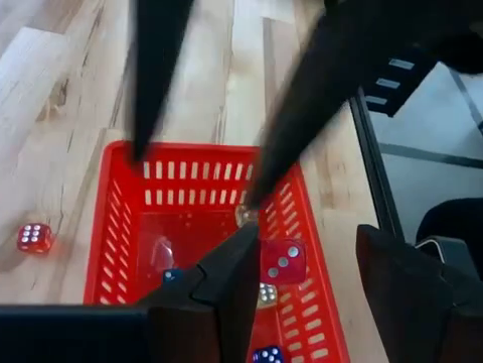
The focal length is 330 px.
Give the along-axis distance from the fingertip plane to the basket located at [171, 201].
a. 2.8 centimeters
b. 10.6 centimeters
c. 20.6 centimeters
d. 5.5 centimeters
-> b
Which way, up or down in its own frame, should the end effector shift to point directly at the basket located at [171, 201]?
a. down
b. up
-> a
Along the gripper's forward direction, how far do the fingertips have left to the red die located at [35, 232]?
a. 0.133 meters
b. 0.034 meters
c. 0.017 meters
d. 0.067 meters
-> d
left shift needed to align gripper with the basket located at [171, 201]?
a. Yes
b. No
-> a
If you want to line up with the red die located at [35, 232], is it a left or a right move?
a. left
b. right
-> a
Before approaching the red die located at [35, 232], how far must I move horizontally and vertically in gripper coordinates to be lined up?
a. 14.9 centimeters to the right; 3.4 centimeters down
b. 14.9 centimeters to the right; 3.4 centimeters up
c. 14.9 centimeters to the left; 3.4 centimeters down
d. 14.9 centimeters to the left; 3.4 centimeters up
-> c
